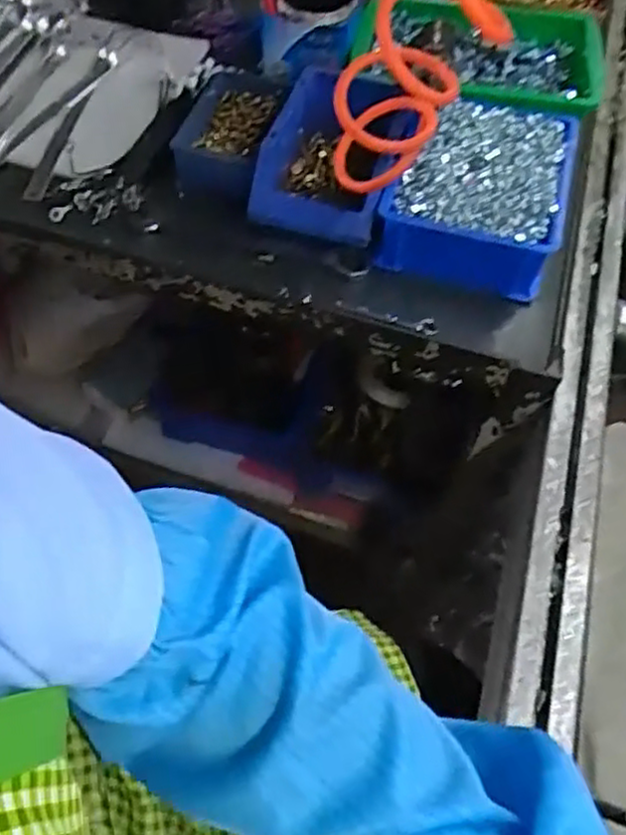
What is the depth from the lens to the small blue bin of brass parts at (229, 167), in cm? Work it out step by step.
Edges: (246, 72), (199, 194)
Physical size parallel to the image plane ≈ 13.6 cm
Size in pixels = sqrt((246 - 199)^2 + (194 - 72)^2) = 131 px
Focal length ≈ 720 px
Distance from the camera = focal length * physical size / size in pixels = 720 * 13.6 / 131 = 74.7 cm
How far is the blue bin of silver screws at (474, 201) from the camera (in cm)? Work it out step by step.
Edges: (511, 105), (465, 290)
Physical size parallel to the image plane ≈ 17.6 cm
Size in pixels = sqrt((511 - 465)^2 + (290 - 105)^2) = 191 px
Distance from the camera = focal length * physical size / size in pixels = 720 * 17.6 / 191 = 66.3 cm
